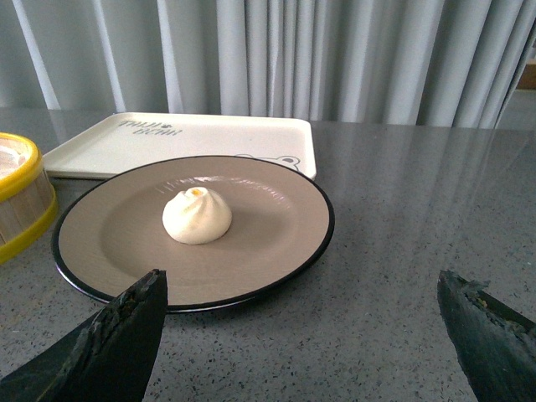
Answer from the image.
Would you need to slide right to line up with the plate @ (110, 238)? no
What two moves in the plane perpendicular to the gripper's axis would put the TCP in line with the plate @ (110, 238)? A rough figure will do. left 0.14 metres, down 0.09 metres
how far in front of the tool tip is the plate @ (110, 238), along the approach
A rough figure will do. 0.15 metres
